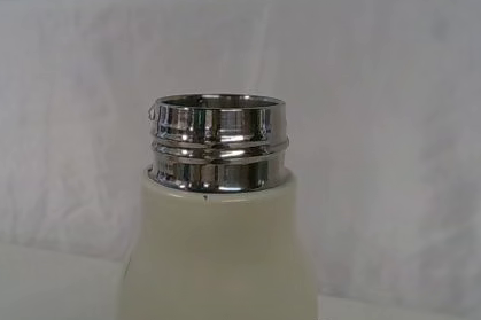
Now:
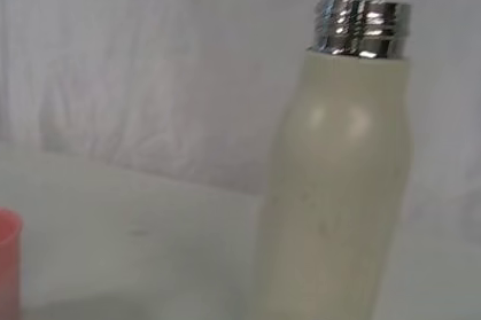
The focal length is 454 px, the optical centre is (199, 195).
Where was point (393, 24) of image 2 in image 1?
[259, 139]
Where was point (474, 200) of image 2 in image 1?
[429, 255]
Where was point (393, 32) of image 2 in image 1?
[262, 150]
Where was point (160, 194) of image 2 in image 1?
[82, 280]
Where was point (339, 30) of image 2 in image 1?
[183, 152]
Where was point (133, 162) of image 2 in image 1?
[60, 236]
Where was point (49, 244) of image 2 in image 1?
out of view
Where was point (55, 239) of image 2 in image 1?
out of view
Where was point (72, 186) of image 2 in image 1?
out of view
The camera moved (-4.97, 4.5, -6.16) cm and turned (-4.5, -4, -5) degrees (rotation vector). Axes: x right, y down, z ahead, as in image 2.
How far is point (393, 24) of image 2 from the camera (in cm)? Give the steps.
Same point in image 1: (259, 139)
Lens distortion: small
With the camera's turn undone = (259, 139) rotated by (4.5, 4, 5) degrees = (299, 109)
Shift in x = 299 - 393 = -94 px
Pixels from centre = 299 - 199 = 100 px
Depth = (focal length × move right - pixels from centre × move ahead) / shift = (454 × (-4.97) - 100 × (-6.16)) / (-94) = (-2256.38 - (-616)) / (-94) = -1640.38 / (-94) = 17.5 cm
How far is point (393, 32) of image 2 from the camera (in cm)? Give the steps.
Same point in image 1: (262, 150)
Lens distortion: small
With the camera's turn undone = (262, 150) rotated by (4.5, 4, 5) degrees = (301, 120)
Shift in x = 301 - 393 = -92 px
Pixels from centre = 301 - 199 = 102 px
Depth = (focal length × move right - pixels from centre × move ahead) / shift = (454 × (-4.97) - 102 × (-6.16)) / (-92) = (-2256.38 - (-628.32)) / (-92) = -1628.06 / (-92) = 17.7 cm
